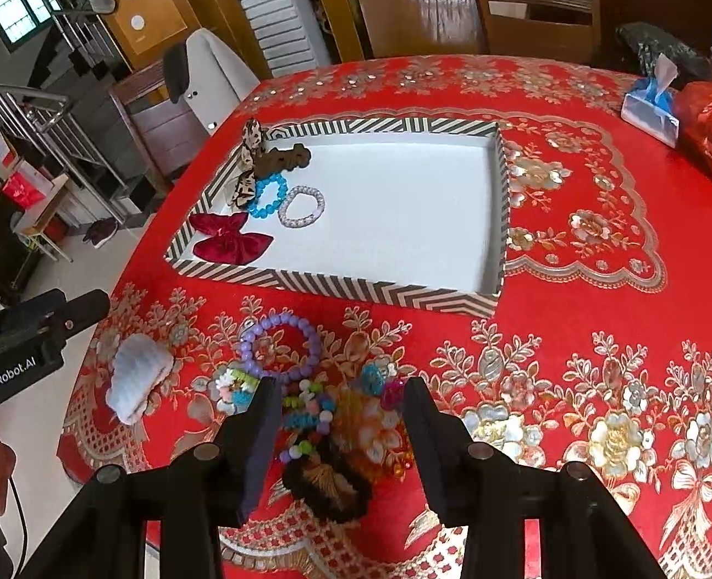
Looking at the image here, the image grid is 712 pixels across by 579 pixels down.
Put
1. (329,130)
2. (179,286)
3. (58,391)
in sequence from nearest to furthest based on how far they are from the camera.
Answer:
(179,286), (329,130), (58,391)

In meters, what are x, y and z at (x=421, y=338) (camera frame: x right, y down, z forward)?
(0.050, 0.037, 0.254)

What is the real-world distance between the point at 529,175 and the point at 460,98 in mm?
198

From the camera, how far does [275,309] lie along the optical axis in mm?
298

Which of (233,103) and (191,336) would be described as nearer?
(191,336)

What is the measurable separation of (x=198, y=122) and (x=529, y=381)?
107.2 centimetres

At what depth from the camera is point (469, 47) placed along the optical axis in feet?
2.596

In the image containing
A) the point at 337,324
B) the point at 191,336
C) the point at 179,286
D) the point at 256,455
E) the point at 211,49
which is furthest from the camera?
the point at 211,49

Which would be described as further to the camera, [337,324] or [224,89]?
[224,89]

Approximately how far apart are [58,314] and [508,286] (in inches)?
12.25

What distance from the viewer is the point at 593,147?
0.329 m

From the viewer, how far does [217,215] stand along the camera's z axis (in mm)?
358

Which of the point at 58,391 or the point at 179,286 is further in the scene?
the point at 58,391

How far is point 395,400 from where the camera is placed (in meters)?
0.232

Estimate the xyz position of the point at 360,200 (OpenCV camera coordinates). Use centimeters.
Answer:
(0.5, -9.3, 34.5)

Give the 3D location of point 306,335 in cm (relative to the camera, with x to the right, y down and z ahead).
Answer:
(-4.0, 3.7, 27.0)

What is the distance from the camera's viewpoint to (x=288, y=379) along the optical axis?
0.835 ft

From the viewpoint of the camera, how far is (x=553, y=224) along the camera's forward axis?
28.2 cm

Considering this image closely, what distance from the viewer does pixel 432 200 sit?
323 mm

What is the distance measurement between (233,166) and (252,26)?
3.042 feet

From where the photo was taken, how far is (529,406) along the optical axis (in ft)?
0.679

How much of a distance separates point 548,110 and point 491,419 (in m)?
0.432

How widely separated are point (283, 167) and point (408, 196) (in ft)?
0.560
